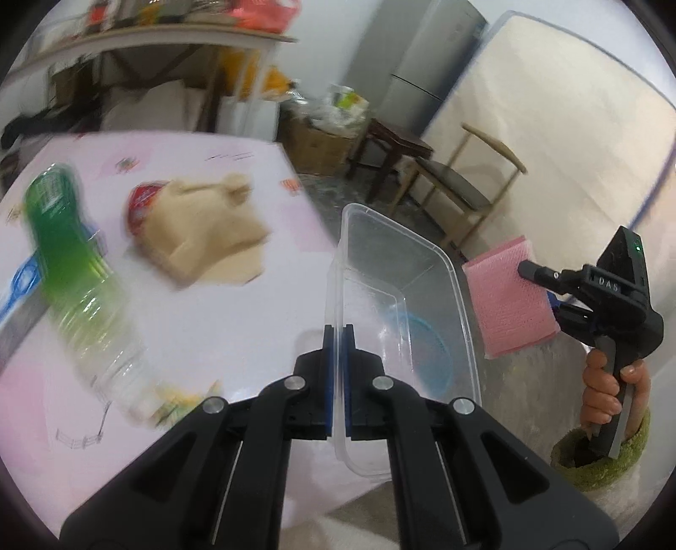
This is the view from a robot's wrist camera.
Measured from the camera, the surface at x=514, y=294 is 200mm away.
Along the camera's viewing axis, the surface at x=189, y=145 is 387mm out.
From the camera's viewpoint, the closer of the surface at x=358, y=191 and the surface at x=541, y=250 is the surface at x=541, y=250.
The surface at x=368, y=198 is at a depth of 1452mm.
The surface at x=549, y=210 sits 1012mm from the camera.
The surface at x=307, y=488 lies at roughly 137mm from the camera.
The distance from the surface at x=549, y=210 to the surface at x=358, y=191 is 1126mm.
